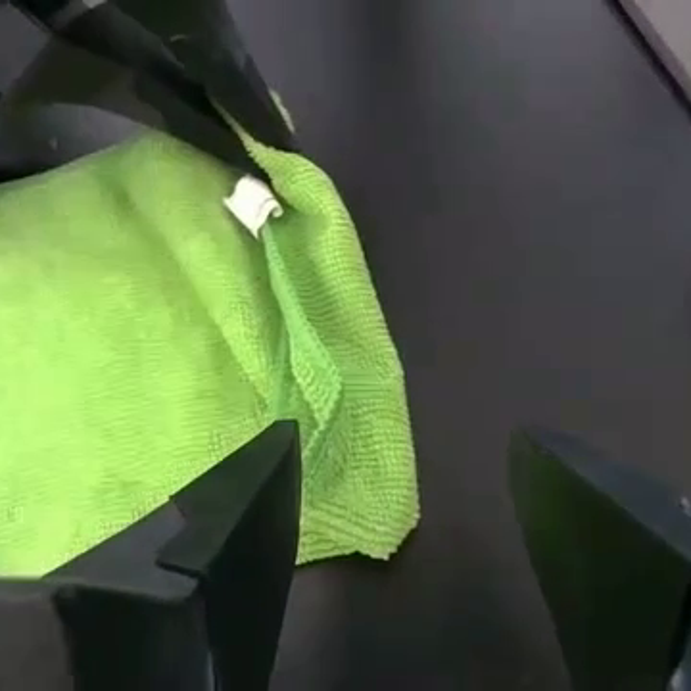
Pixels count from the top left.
**Suppose the gripper grabbed at its current spot and missed the small white tag near (254,204); from the camera's view, was the miss to the left or right of the small white tag near (254,204)? Format: JSON**
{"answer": "right"}

**If someone looks at this photo as it is, which side, right or left, should they search for the cloth near (10,356)? Format: JSON**
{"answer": "left"}

